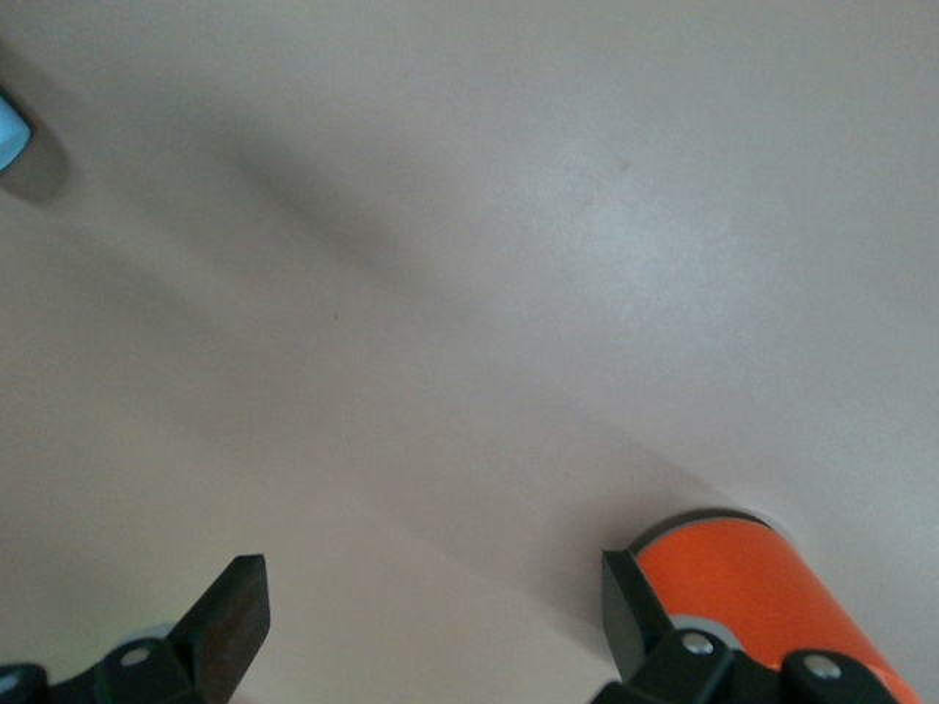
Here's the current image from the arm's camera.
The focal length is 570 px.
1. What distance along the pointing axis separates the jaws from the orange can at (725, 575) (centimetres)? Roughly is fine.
Approximately 26cm.
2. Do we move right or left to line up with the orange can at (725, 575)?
right
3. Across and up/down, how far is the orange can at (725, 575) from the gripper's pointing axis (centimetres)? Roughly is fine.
21cm to the right and 15cm down.
